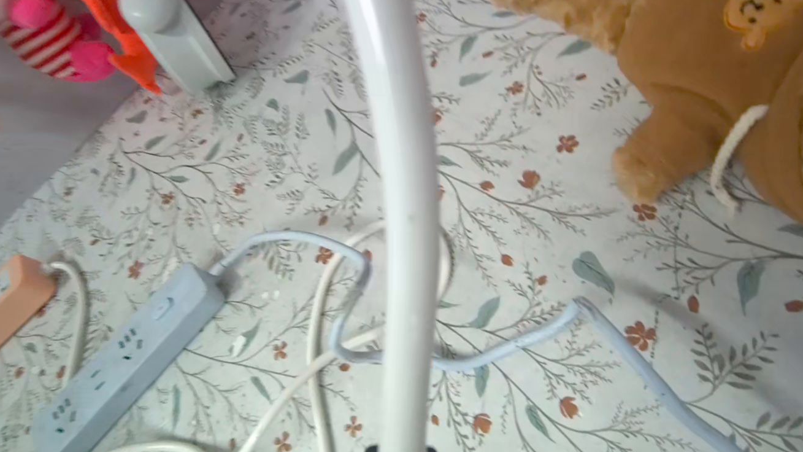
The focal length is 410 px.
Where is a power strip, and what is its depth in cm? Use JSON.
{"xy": [167, 323], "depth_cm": 34.0}
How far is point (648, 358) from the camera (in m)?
0.251
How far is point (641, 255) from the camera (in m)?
0.276
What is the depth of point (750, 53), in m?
0.231
